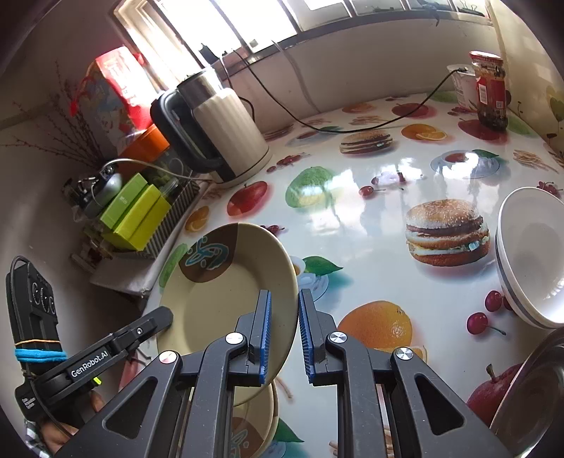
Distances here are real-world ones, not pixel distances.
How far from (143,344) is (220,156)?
14.20 inches

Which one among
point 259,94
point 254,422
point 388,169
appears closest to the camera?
point 254,422

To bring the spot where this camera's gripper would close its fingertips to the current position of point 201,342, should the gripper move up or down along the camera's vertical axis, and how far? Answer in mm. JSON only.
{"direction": "down", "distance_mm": 44}

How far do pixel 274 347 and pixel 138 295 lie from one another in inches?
16.70

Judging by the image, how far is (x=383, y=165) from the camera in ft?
0.87

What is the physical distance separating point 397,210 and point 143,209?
1.640 ft

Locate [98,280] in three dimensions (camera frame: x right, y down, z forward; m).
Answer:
(-0.707, 0.160, 0.606)

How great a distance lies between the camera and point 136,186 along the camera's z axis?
42.6 cm

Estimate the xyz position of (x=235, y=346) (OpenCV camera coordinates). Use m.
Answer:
(-0.018, 0.040, 0.074)

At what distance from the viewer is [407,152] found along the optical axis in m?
0.26

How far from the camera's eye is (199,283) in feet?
0.59

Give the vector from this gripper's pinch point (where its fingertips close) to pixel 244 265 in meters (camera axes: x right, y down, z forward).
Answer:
(-0.029, -0.017, 0.033)

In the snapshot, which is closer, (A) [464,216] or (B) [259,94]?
(A) [464,216]

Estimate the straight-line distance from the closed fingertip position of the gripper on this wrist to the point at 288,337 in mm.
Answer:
26

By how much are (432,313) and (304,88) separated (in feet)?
1.79

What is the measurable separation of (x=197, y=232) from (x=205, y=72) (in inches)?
12.21

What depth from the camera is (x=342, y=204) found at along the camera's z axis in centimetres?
25.8

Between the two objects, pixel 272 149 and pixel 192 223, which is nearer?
pixel 192 223

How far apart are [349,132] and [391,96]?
211mm

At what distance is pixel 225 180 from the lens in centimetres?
41.9

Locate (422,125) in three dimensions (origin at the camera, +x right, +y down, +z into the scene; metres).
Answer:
(0.249, -0.202, 0.283)

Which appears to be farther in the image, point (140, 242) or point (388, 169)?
point (140, 242)

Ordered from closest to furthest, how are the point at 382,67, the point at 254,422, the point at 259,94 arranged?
the point at 254,422, the point at 382,67, the point at 259,94

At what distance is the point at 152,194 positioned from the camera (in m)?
0.45

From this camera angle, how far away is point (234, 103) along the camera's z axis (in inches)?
13.55

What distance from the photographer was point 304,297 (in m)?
0.11

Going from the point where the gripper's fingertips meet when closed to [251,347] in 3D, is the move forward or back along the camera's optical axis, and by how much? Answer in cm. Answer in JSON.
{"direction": "back", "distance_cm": 5.4}
